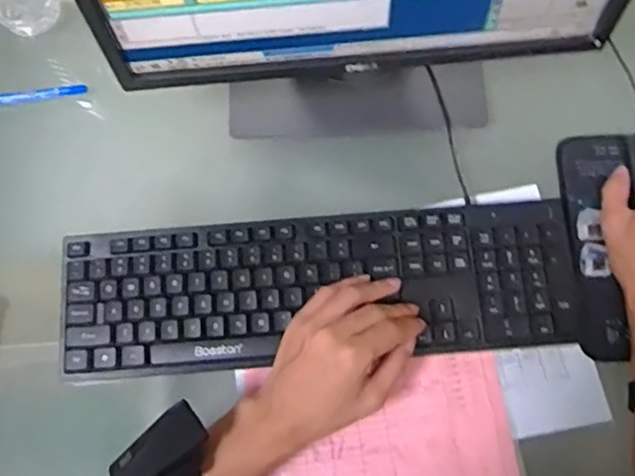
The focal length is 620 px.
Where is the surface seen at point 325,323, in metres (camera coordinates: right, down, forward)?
(0.006, 0.064, 0.466)

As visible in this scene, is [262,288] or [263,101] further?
[263,101]

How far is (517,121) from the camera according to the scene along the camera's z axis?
0.59 meters

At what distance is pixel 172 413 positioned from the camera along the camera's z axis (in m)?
0.45

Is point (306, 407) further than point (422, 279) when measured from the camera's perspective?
No

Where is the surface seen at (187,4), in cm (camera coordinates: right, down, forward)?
(-9.3, -16.7, 44.4)

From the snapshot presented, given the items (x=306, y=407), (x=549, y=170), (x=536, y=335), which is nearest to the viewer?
(x=306, y=407)

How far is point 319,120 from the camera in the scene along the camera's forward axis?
610 mm

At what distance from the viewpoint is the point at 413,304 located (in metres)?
0.51

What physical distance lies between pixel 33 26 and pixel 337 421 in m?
0.49

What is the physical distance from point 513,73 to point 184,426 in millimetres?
425

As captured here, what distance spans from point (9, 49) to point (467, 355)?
21.38 inches

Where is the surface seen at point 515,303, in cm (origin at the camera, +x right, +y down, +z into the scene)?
(16.3, 5.4, 51.3)

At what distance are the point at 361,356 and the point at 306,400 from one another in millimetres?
53

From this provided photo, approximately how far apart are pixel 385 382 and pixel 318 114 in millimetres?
272

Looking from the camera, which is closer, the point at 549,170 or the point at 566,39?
the point at 566,39

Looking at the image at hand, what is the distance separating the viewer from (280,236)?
0.54 metres

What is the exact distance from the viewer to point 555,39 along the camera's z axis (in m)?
0.51

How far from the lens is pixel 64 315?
1.727 ft

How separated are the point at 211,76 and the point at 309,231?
0.503ft

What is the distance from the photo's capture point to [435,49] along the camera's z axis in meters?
0.51

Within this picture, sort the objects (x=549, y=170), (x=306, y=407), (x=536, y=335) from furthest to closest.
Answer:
(x=549, y=170)
(x=536, y=335)
(x=306, y=407)

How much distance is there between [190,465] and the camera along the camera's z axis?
44.2cm
